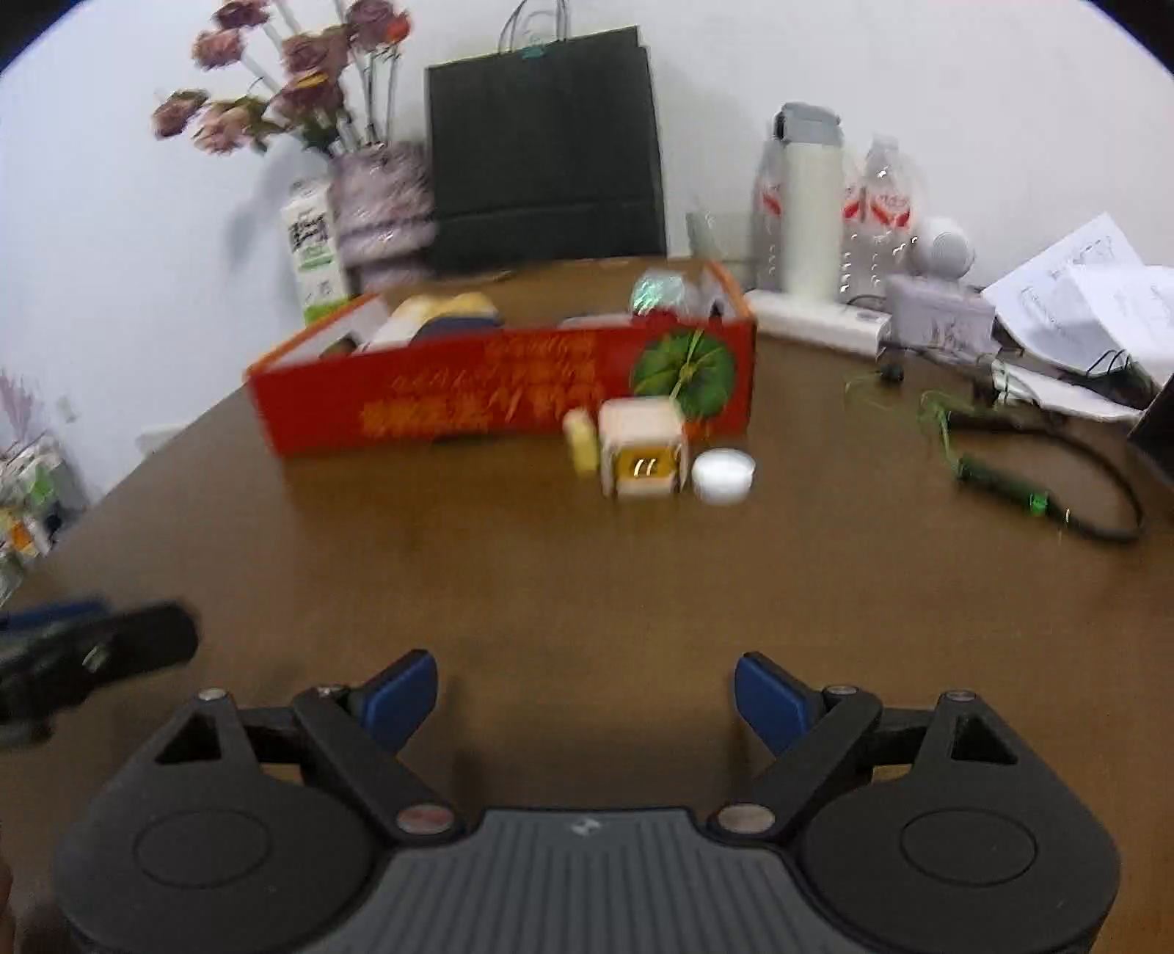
(1) Would the white flask mostly fit inside a crop of the image's left half? Return JSON.
Solution: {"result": "no"}
(2) If the gripper traveled in a straight line from the camera to each object, which trip would be longer, the white round cap at column 723, row 475 or the white flask? Return JSON.
Solution: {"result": "the white flask"}
(3) With depth measured from the camera, does `depth(the shiny greenish ball) < depth(the small yellow block at column 582, row 439)` hold? Return JSON.
Solution: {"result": "no"}
(4) Suppose the white flask gets nudged to the left in the picture; would it end up more centred? Return JSON.
Solution: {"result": "yes"}
(5) Is it correct to say that the white round cap at column 723, row 475 sits farther from the camera than the white flask? Return JSON.
Solution: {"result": "no"}
(6) A gripper starting at the camera moves straight at a fixed speed. Which of the shiny greenish ball or the small yellow block at column 582, row 439 takes less time to reach? Return JSON.
Solution: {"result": "the small yellow block"}
